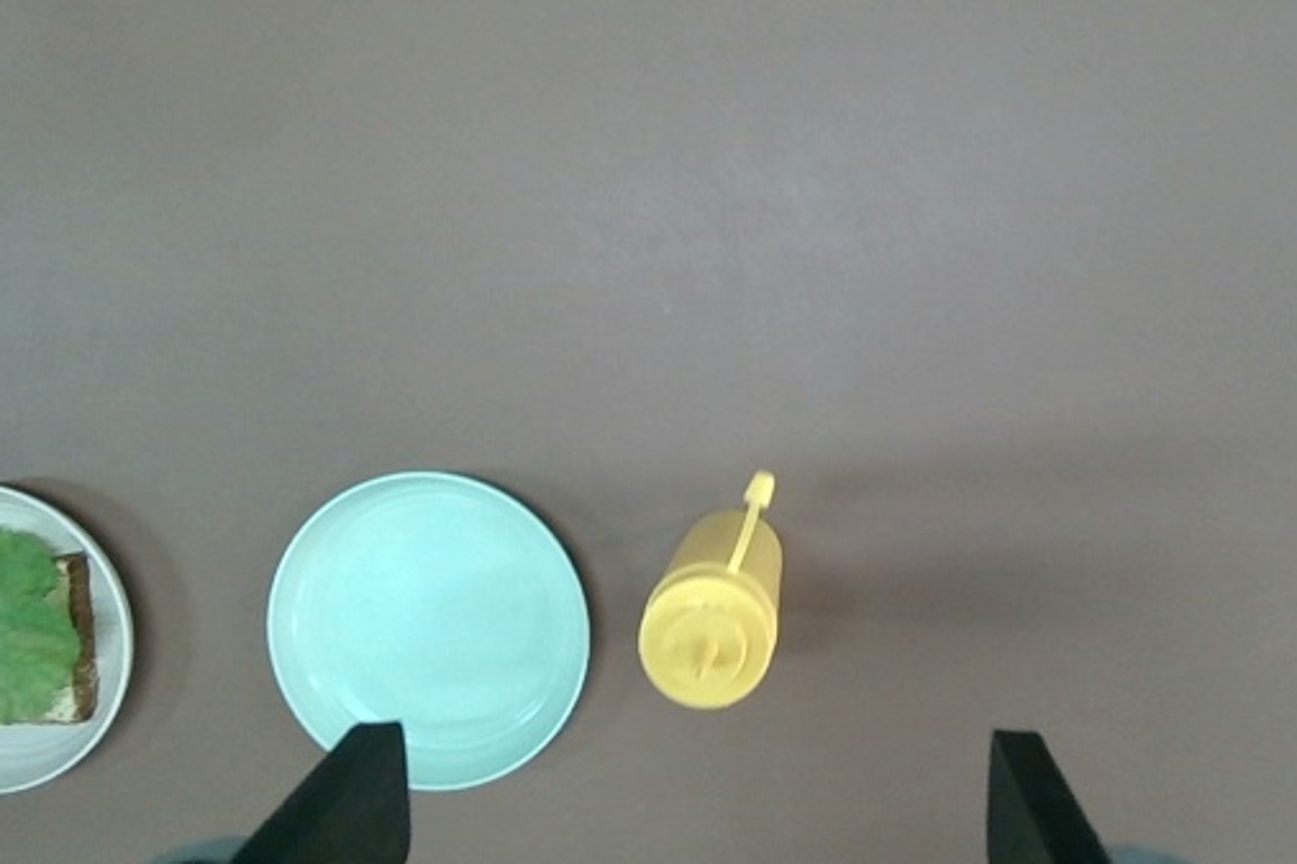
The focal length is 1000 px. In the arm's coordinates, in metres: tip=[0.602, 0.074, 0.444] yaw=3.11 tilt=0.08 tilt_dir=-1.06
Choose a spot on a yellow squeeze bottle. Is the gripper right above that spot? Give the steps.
Yellow squeeze bottle: at (711, 608)
Where the gripper would land: (778, 457)
Error right in the picture ≈ -0.026 m
Error up in the picture ≈ -0.049 m
Picture right, in the arm's axes = (cos(yaw), sin(yaw)) = (cos(3.11), sin(3.11)) = (-1.000, 0.032)
Picture up, in the arm's axes = (-sin(yaw), cos(yaw)) = (-0.032, -1.000)
Move = error right * picture right + error up * picture up = -0.026 * (-1.000, 0.032) + (-0.049) * (-0.032, -1.000) = (0.028, 0.048) m
Target = tip + move = (0.602, 0.074) + (0.028, 0.048) = (0.630, 0.122) m
Distance to move = sqrt(0.028^2 + 0.048^2) = 0.056 m
Lined up (within 0.02 m)? 0.056 >= 0.02, so no
